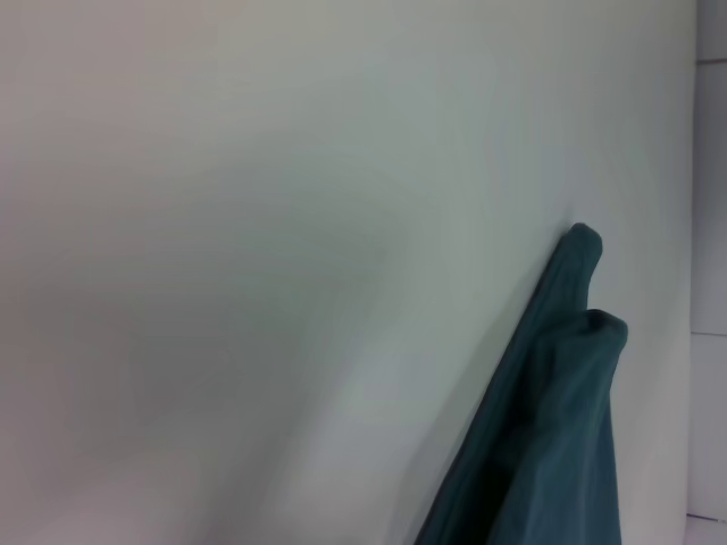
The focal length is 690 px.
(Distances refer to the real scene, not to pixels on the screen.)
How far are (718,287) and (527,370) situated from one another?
31.21 inches

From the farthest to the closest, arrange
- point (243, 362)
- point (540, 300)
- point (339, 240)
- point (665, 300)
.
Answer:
point (665, 300), point (540, 300), point (339, 240), point (243, 362)

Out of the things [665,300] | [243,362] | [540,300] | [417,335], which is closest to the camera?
[243,362]

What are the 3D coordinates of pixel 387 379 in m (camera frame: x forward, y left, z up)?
(0.188, -0.009, -0.028)

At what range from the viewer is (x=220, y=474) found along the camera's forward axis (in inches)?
5.10

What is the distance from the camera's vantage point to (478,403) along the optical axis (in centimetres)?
25.4

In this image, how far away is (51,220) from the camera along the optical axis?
0.096 metres

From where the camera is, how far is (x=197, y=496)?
124 mm

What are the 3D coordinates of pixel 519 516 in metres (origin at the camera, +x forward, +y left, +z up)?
(0.238, -0.056, -0.082)

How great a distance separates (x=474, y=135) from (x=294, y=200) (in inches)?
4.30

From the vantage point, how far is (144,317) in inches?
4.37

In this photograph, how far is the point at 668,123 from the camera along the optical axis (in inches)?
26.36

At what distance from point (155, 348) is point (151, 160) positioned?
0.099 feet

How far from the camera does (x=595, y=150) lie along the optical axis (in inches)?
15.86

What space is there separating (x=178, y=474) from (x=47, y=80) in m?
0.067

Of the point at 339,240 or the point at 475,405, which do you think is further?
the point at 475,405

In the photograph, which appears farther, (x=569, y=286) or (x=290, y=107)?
(x=569, y=286)

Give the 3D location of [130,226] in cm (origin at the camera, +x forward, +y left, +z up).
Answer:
(10.7, 3.5, 0.8)

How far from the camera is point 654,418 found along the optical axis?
2.348 ft

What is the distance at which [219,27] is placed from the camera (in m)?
0.122

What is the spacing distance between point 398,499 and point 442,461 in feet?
0.104

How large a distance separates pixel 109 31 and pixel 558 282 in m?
0.259

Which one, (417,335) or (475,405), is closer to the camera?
(417,335)
